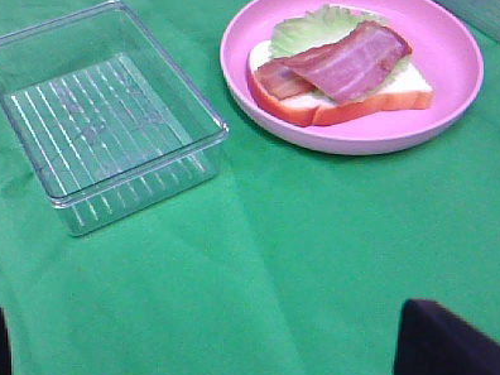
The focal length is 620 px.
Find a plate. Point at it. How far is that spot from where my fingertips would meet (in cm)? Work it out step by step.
Where the fingertips would meet: pixel (200, 347), depth ≈ 12.1 cm
Plate: pixel (443, 43), depth ≈ 53.8 cm
Ahead = object depth − fingertip depth = 53.8 − 12.1 = 41.7 cm
Right of the fingertips ≈ 20.8 cm
Down from the fingertips ≈ -15.2 cm
Distance = √(ahead² + right² + down²) = √(41.7² + 20.8² + (-15.2)²) = 49.0 cm
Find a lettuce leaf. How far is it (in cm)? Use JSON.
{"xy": [322, 27], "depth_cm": 54.0}
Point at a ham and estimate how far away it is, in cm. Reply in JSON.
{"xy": [347, 68], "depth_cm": 49.5}
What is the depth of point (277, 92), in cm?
49.1
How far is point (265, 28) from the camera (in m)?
0.564
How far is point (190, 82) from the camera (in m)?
0.465
